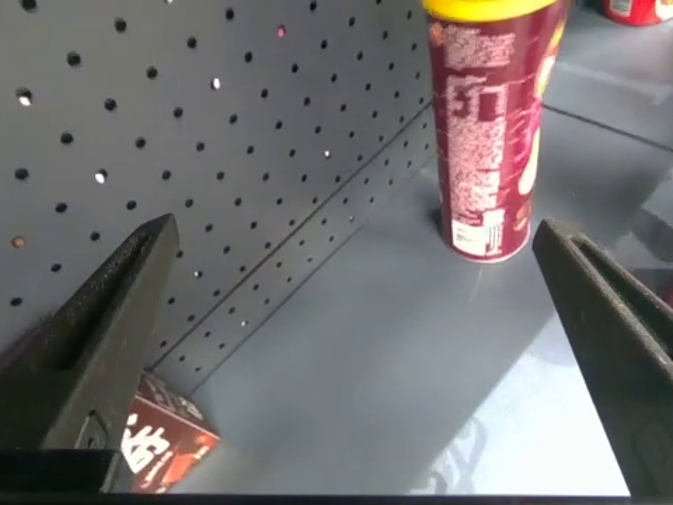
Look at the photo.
- quick check: pixel (160, 264) or pixel (72, 439) closer to cam?
= pixel (72, 439)
- Would pixel (464, 167) be more than 20 inches from the camera in this shot? (yes/no)
= No
- Depth of pixel (189, 48) from the viewer (inches)?
= 8.9
- Which one is deeper in the image, pixel (405, 415) or pixel (548, 153)?
= pixel (548, 153)
- Please tell me the depth of pixel (34, 483) as seen from the camera. Give it in inches.
= 2.4
